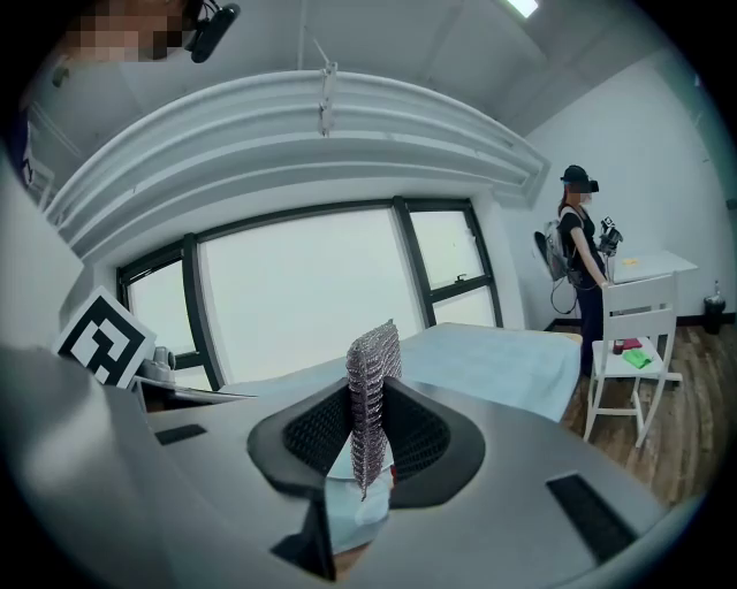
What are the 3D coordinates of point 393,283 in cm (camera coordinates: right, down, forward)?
(20.0, -8.3, 136.2)

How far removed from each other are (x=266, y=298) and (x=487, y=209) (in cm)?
211.1

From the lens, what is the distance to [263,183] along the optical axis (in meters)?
0.85

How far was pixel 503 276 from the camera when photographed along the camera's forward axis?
1.44m

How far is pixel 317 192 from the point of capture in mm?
1049

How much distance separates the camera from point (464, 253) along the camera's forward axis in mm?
1542

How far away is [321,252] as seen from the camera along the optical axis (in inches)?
49.17

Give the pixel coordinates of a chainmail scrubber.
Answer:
(371, 391)

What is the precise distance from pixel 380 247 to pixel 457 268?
0.76m

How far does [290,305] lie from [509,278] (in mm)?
1919

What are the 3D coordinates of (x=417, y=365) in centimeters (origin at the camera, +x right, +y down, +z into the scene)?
(18.3, 26.4, 60.3)

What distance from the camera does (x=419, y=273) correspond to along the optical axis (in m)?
1.33

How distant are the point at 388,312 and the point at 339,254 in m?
0.58

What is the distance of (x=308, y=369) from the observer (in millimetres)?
824

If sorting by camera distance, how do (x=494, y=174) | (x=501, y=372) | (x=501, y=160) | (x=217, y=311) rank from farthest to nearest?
1. (x=494, y=174)
2. (x=501, y=160)
3. (x=217, y=311)
4. (x=501, y=372)

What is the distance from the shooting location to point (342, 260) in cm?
128.2

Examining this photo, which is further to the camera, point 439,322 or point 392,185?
point 439,322

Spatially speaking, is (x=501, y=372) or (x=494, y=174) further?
(x=494, y=174)
